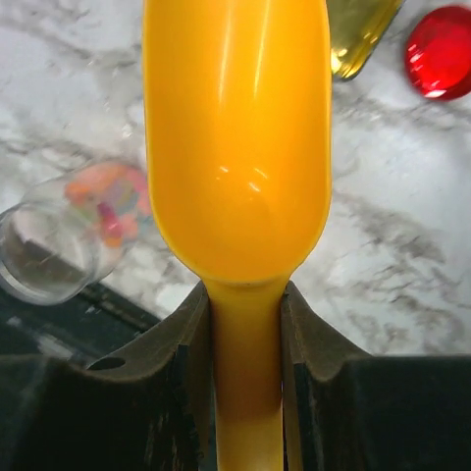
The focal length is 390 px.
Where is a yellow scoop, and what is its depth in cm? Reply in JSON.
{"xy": [237, 69], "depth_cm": 12.3}
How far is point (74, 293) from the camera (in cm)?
22.9
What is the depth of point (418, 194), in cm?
33.1
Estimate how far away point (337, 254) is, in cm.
35.3
